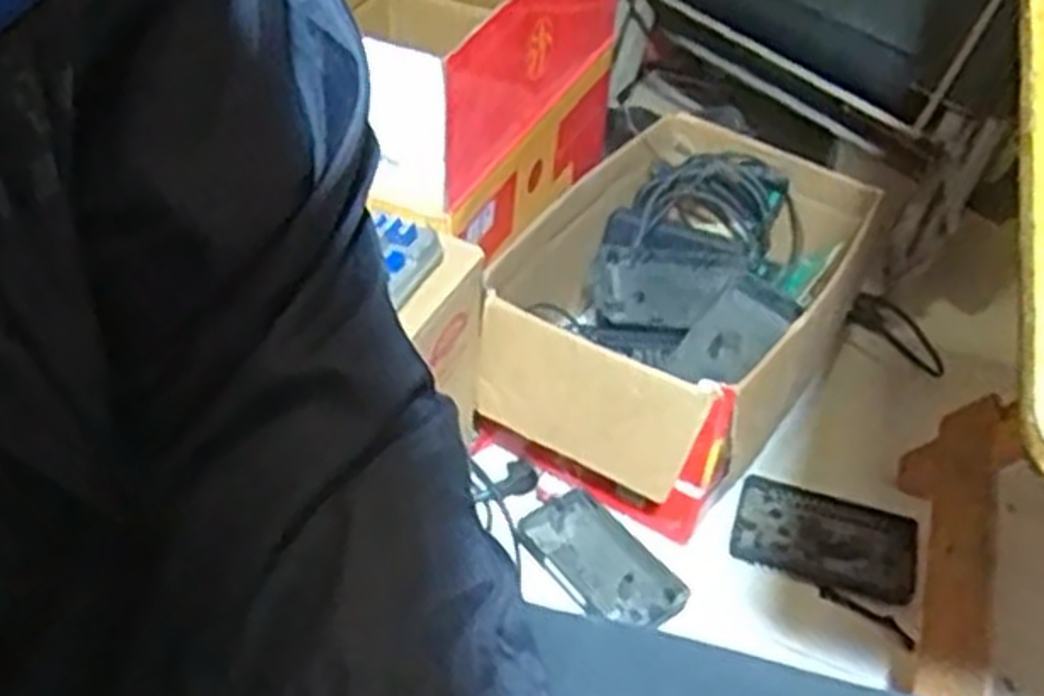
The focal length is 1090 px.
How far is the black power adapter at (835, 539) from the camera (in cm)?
101.0
